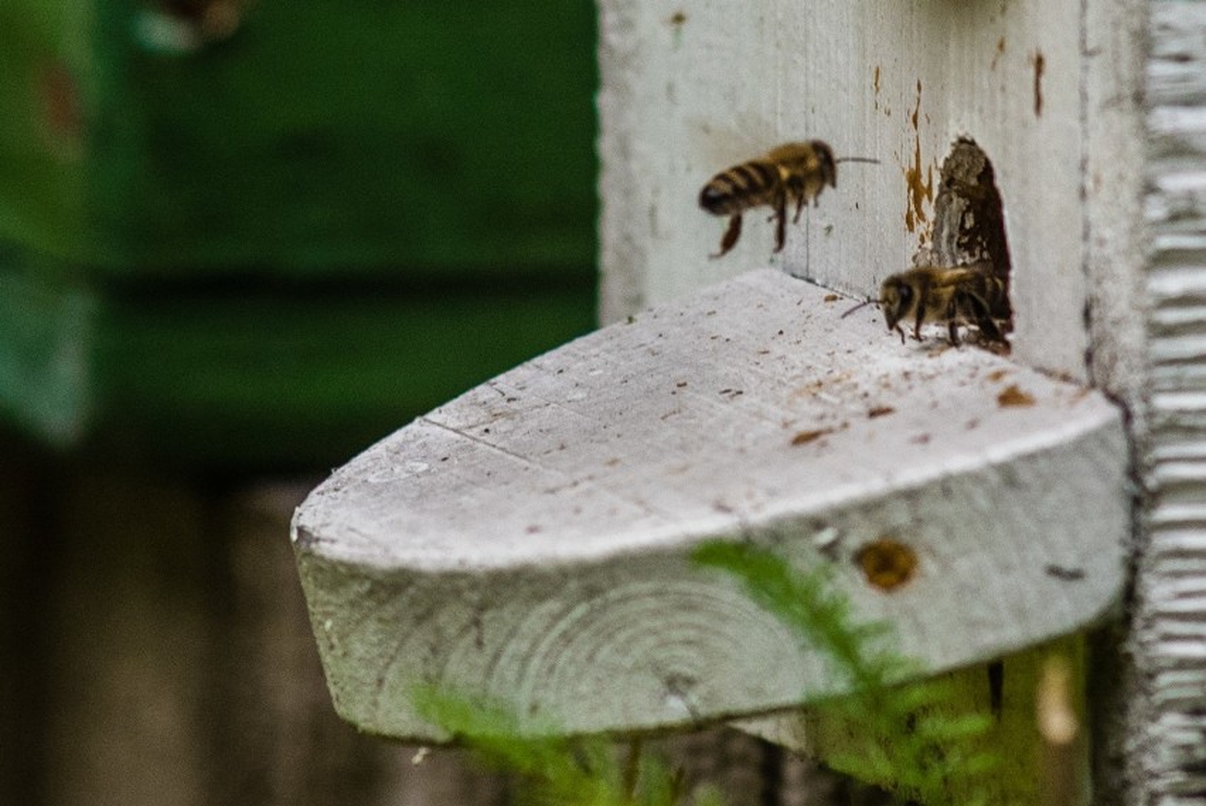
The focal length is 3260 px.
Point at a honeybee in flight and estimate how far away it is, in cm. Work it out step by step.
Pixel: (772, 186)
Edges: (711, 213), (878, 160)
Size in the image = √((878 - 711)² + (213 - 160)²) = 175 px
Real size ≈ 1.6 cm
Distance = focal length · real size / size in the image = 3260 · 1.6 / 175 = 29.8 cm
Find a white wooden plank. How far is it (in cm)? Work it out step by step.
Pixel: (690, 462)
Edges: (305, 575), (1120, 451)
Size in the image = √((1120 - 305)² + (575 - 451)²) = 824 px
Real size ≈ 6.0 cm
Distance = focal length · real size / size in the image = 3260 · 6.0 / 824 = 23.7 cm
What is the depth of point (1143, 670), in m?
0.24
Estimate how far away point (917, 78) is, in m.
0.28
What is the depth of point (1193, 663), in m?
0.24
